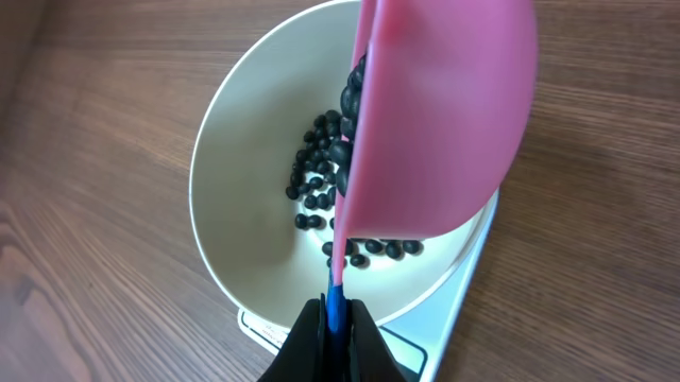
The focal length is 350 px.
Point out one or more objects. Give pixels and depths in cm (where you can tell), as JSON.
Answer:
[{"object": "scoop", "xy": [441, 126]}, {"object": "bowl", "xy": [218, 202], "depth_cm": 21.1}]

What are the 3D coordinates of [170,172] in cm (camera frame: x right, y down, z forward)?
(-18.2, -2.0, 37.7)

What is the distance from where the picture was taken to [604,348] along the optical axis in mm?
181

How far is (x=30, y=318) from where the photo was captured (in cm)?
45.6

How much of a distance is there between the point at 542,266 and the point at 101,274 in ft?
1.469

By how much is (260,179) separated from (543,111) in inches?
7.44

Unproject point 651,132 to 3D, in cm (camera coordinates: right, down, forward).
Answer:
(17.5, -3.2, 18.9)

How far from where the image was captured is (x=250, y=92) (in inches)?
8.54

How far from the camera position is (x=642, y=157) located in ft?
0.620

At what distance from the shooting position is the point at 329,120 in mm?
238

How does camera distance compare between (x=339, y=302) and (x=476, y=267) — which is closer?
(x=339, y=302)

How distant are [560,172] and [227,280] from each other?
0.202 meters

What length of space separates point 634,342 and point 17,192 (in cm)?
76.7

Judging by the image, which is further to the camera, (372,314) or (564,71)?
(564,71)

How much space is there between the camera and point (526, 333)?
0.198 meters

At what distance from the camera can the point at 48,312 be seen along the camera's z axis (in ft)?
1.441

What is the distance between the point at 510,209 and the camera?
0.215 meters

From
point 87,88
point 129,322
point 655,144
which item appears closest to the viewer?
point 655,144
